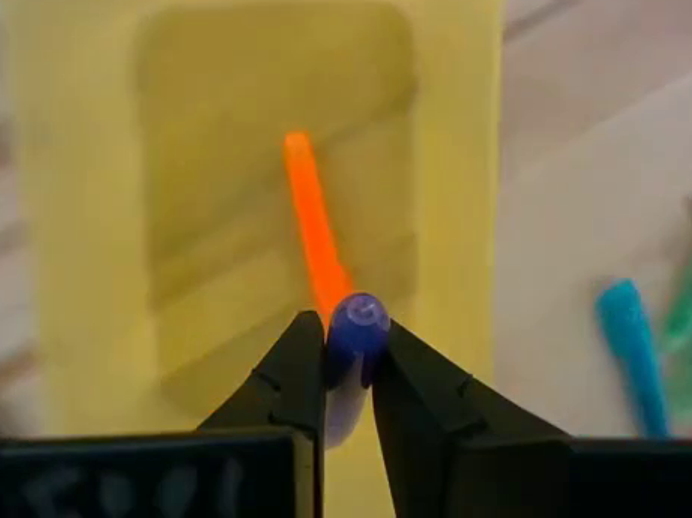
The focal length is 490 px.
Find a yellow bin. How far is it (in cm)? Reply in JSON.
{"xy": [81, 203], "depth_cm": 19.5}
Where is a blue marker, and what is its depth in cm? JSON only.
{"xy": [359, 323], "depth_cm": 8.9}
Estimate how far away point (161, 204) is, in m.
0.195
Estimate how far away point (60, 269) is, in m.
0.200
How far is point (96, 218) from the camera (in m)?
0.196
